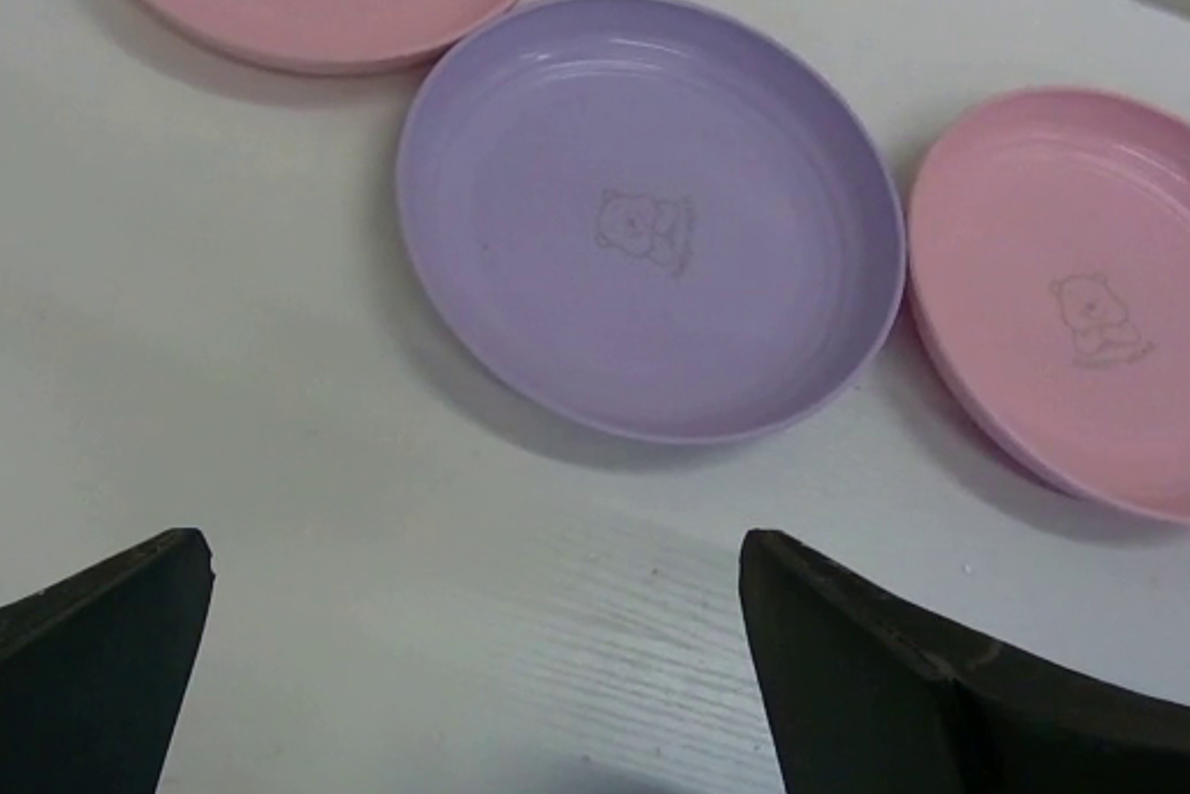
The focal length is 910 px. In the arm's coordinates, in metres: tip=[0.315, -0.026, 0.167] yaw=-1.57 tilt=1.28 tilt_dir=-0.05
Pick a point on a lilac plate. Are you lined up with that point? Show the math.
Lilac plate: at (651, 216)
Going straight down, the gripper lands at: (429, 681)
Offset right in the image ≈ 0.083 m
Offset up in the image ≈ 0.182 m
Image right, in the arm's axes = (cos(yaw), sin(yaw)) = (cos(-1.57), sin(-1.57)) = (0.001, -1.000)
Image up, in the arm's axes = (-sin(yaw), cos(yaw)) = (1.000, 0.001)
Move = offset right × image right + offset up × image up = 0.083 × (0.001, -1.000) + 0.182 × (1.000, 0.001) = (0.182, -0.083) m
Target = tip + move = (0.315, -0.026) + (0.182, -0.083) = (0.497, -0.109) m
Length of the move = √(0.182² + (-0.083)²) = 0.200 m
Lined up (within 0.02 m)? 0.200 ≥ 0.02, so no
